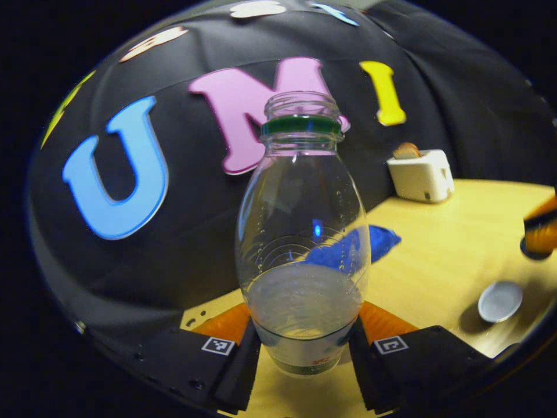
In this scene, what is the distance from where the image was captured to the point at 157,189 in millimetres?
308

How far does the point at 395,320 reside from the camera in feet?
0.237

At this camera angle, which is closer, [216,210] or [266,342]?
[266,342]

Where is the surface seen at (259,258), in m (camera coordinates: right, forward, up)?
(-0.009, 0.076, -0.024)

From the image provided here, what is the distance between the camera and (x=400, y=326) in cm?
6.6

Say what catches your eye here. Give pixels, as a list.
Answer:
- clear water bottle (302, 232)
- white teacup (499, 302)

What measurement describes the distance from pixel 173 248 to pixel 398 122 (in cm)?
70.9

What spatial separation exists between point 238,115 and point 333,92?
9.22 inches

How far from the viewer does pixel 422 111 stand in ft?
1.324

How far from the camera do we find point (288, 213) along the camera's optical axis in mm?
71

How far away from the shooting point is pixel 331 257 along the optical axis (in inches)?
2.76

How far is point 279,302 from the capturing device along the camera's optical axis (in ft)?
0.246

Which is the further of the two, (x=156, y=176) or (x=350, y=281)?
(x=156, y=176)

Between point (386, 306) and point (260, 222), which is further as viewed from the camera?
point (386, 306)

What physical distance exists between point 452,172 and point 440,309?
617 mm

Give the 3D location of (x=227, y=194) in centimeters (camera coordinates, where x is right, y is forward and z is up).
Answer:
(-10.0, 35.0, 3.1)

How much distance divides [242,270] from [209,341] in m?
0.047

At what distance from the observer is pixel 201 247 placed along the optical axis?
14.63 inches
